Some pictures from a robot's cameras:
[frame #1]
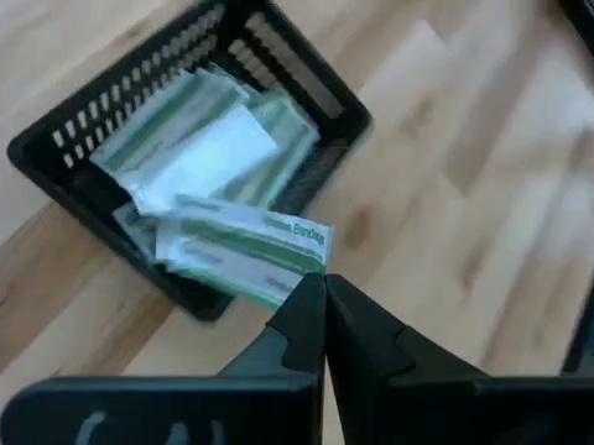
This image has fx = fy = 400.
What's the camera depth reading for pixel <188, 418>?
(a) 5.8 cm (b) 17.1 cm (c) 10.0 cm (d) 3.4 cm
(d) 3.4 cm
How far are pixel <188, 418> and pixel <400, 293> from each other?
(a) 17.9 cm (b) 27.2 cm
(b) 27.2 cm
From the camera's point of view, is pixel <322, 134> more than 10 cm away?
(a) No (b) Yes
(b) Yes
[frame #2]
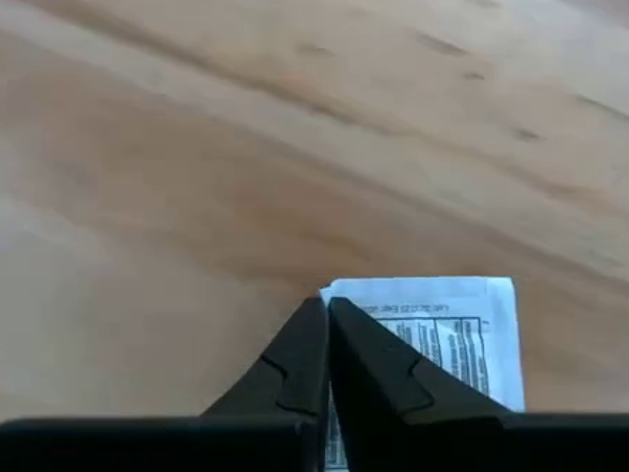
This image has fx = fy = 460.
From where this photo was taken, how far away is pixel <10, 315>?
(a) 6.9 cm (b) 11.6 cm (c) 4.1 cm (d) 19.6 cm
(b) 11.6 cm
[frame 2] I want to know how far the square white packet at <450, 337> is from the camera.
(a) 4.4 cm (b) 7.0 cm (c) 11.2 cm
(c) 11.2 cm
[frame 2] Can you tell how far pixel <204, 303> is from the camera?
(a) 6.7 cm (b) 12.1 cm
(b) 12.1 cm
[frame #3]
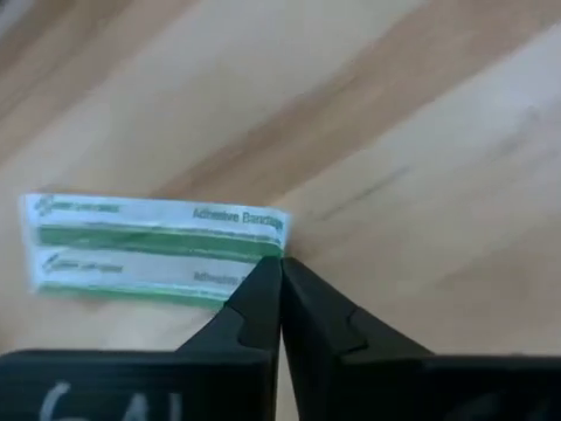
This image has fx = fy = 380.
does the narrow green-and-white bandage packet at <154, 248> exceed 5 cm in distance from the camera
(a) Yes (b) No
(a) Yes
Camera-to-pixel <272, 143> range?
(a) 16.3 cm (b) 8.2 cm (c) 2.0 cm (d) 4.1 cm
(b) 8.2 cm
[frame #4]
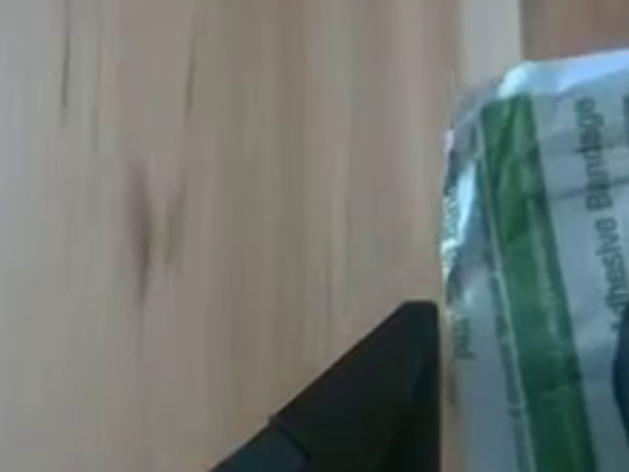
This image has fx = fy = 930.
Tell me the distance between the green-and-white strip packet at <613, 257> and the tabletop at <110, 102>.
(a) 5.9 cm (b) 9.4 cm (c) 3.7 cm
(a) 5.9 cm
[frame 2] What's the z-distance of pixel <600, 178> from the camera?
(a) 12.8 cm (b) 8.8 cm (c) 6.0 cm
(a) 12.8 cm
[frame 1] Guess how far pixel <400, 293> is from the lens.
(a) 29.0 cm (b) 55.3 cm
(a) 29.0 cm
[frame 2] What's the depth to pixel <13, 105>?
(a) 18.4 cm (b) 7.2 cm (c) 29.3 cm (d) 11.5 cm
(d) 11.5 cm
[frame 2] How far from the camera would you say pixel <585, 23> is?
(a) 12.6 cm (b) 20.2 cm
(a) 12.6 cm
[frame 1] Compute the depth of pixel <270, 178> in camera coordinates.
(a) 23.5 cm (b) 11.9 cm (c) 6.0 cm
(a) 23.5 cm
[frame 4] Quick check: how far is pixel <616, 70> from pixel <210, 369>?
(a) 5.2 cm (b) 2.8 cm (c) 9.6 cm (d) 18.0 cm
(a) 5.2 cm
